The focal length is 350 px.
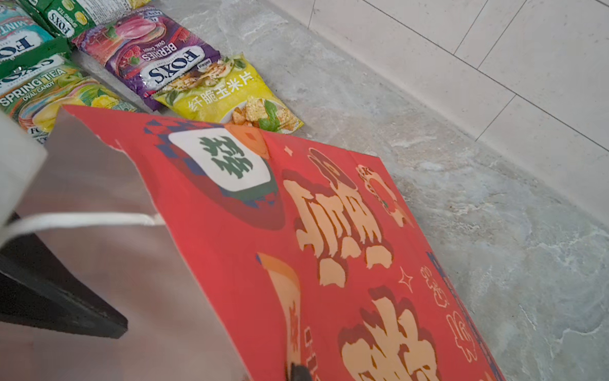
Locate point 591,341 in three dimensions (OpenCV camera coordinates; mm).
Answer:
(317, 156, 400)

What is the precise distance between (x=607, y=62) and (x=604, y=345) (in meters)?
0.299

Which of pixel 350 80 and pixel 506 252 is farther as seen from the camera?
pixel 350 80

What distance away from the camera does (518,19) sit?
44.3 centimetres

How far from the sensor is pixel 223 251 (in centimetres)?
10.5

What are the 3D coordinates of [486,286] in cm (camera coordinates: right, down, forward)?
(20.8, 10.4, 40.8)

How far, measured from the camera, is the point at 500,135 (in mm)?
536

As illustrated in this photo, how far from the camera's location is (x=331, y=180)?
0.220 m

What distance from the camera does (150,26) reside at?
19.08 inches

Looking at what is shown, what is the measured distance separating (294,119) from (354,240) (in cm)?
27.8

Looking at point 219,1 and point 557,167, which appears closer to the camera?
point 557,167

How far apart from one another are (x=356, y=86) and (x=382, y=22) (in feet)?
0.336

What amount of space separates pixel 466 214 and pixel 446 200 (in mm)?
29

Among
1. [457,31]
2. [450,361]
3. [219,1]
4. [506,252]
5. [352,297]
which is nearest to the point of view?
[352,297]

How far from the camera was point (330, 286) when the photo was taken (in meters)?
0.156

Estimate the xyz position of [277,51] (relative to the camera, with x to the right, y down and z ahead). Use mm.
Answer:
(-46, -208, 551)

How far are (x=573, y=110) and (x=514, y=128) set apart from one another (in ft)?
0.229

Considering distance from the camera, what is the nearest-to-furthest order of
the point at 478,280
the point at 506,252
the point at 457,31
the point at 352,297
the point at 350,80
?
the point at 352,297 < the point at 478,280 < the point at 506,252 < the point at 457,31 < the point at 350,80

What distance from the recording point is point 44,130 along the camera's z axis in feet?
1.229

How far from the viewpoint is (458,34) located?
49.3cm

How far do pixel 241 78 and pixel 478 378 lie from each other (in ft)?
1.236

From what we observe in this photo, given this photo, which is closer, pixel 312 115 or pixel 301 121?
pixel 301 121

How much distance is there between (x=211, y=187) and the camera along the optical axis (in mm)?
124
